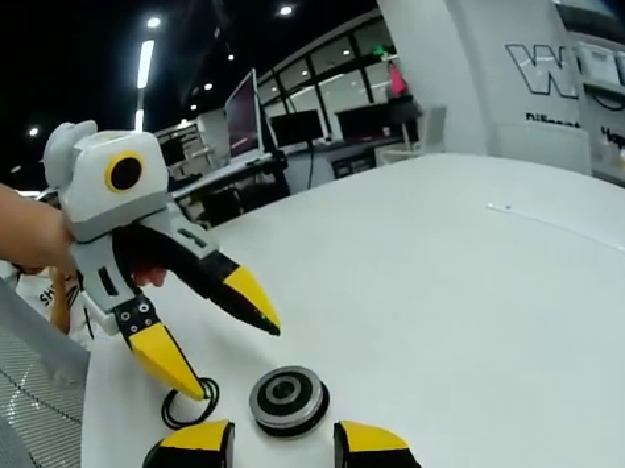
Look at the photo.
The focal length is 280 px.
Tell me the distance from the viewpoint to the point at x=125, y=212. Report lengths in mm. 157 millimeters
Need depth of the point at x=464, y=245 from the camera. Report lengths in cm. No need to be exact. 28 centimeters
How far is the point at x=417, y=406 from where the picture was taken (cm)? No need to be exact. 12 centimeters
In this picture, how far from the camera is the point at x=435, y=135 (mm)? 1731 millimeters
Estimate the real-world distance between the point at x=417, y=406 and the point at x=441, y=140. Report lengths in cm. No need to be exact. 203 centimeters
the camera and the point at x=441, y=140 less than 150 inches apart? yep
